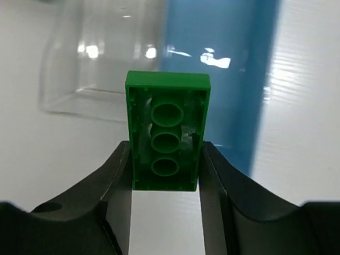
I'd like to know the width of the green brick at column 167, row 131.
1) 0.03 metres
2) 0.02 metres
1
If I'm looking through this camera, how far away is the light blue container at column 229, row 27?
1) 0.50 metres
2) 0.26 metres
2
